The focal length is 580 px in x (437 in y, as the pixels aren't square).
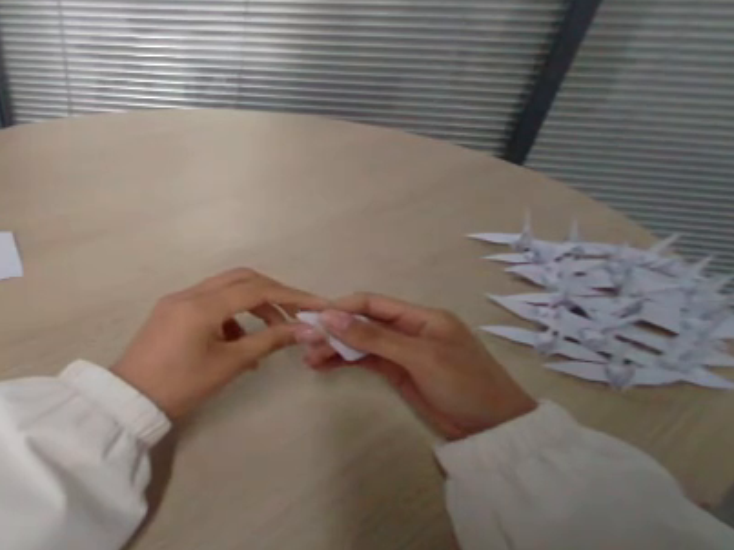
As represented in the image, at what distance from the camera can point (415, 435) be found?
0.390 meters

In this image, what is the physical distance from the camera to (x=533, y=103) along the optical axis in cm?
121.4

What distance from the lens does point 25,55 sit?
1.032m

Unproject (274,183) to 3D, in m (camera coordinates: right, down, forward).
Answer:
(-0.102, -0.138, 0.668)

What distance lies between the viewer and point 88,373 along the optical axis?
0.289 metres

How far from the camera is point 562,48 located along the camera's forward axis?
1.134 meters

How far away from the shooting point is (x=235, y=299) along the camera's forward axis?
0.308 metres

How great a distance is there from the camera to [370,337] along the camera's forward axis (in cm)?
34.1

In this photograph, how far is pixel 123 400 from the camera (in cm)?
28.0

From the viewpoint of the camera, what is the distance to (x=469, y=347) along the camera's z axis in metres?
0.344

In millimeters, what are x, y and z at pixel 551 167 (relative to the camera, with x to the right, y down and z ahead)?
(336, -283, 1268)

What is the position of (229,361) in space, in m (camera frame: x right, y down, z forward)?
(-0.071, 0.061, 0.311)
